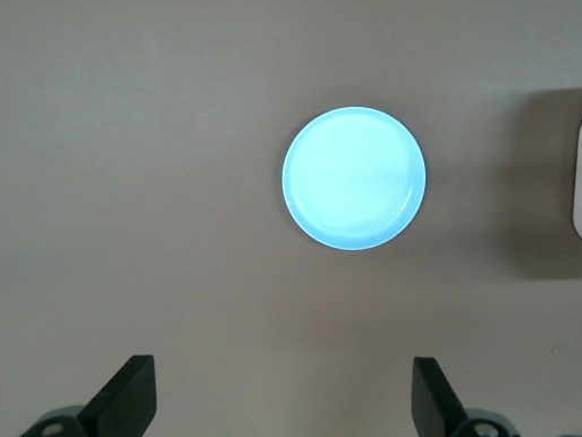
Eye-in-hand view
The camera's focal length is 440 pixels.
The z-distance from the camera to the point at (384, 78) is 554 millimetres.
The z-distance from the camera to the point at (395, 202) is 574 millimetres.
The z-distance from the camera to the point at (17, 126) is 591 millimetres.
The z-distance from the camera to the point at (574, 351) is 608 millimetres.
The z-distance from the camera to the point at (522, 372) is 618 millimetres.
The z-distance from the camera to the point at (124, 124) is 583 millimetres.
